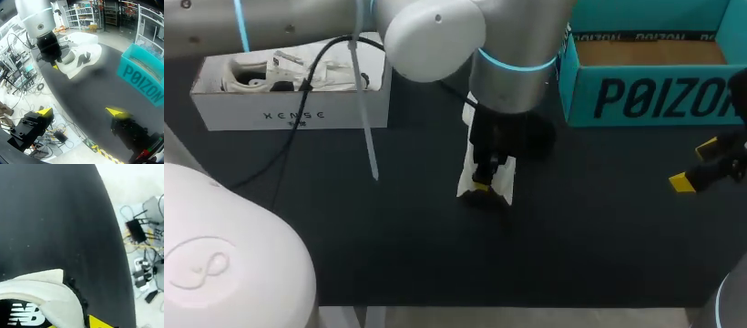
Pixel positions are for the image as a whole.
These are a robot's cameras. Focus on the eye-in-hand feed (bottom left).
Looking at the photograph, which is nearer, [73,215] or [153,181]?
[73,215]

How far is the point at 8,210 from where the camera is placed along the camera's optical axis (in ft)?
0.84

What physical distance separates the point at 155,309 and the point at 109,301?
1157 millimetres

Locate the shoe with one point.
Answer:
(28, 302)

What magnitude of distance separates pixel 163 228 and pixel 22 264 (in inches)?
38.61

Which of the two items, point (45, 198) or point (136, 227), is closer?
point (45, 198)

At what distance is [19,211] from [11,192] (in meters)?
0.07

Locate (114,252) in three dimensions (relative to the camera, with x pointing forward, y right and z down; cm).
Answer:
(25.7, 7.0, 1.2)

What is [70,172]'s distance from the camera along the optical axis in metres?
0.27

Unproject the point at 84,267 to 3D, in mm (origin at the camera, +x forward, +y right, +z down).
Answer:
(251, 4, 45)

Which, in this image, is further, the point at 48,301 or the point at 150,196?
the point at 150,196

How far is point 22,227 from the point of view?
25.3cm

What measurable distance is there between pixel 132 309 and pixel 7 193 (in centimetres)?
43.7

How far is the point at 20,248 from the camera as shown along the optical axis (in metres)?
0.25

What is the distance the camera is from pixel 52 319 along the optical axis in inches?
2.82

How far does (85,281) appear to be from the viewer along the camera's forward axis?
0.25m

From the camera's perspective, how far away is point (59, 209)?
10.24 inches

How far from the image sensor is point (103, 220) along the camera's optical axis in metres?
0.26
